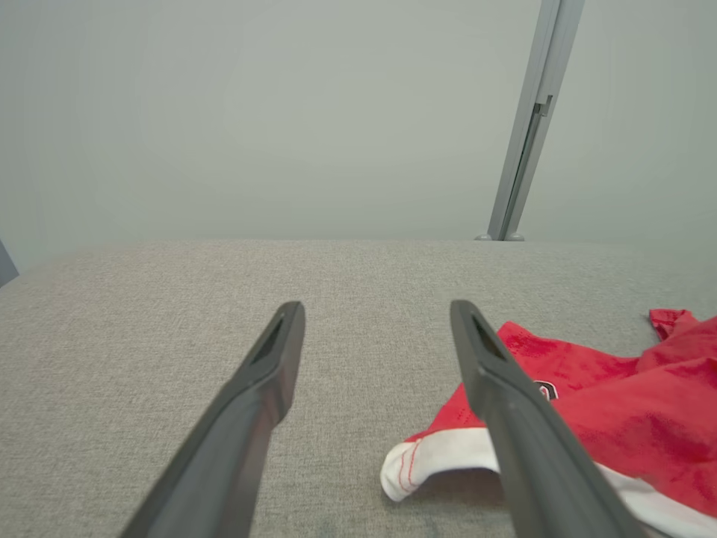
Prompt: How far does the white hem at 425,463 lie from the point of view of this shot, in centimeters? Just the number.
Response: 16.0

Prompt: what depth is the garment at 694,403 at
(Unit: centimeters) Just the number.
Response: 17.1

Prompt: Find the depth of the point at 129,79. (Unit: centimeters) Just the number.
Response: 55.1

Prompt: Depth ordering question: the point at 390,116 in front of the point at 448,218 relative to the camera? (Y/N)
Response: Y

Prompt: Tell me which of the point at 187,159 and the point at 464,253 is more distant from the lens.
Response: point at 187,159

